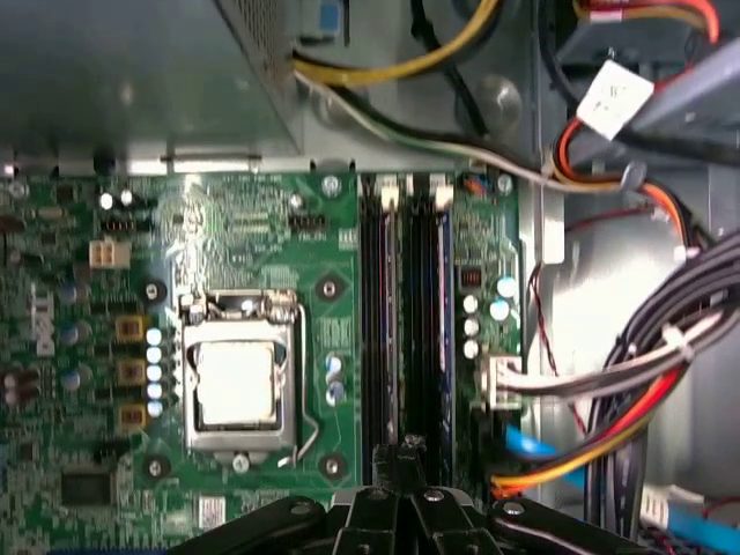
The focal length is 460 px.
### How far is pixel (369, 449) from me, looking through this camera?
19.3cm.

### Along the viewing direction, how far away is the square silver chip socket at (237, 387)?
18.8cm.

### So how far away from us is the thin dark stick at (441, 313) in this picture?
17.6cm.

